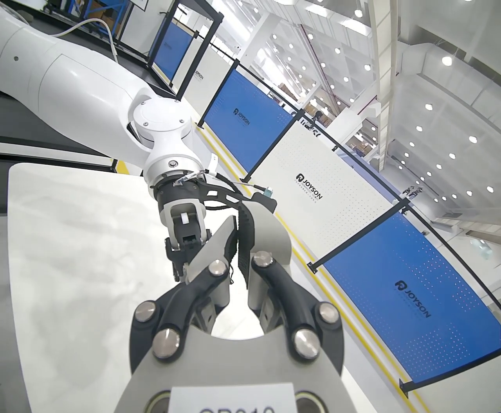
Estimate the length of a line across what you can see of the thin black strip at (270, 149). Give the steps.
Physical span ≈ 77.7 cm
Edges: (244, 182), (303, 109)
Span in pixels = √((303 - 244)² + (182 - 109)²) = 94 px
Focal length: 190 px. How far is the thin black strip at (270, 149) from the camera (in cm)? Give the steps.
Depth = focal length · physical span / span in pixels = 190 · 77.7 / 94 = 157.1 cm
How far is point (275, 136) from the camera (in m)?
1.701
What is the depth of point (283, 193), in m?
1.600
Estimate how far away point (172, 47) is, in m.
1.920
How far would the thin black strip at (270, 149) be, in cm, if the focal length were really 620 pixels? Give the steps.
Depth = focal length · physical span / span in pixels = 620 · 77.7 / 94 = 512.5 cm
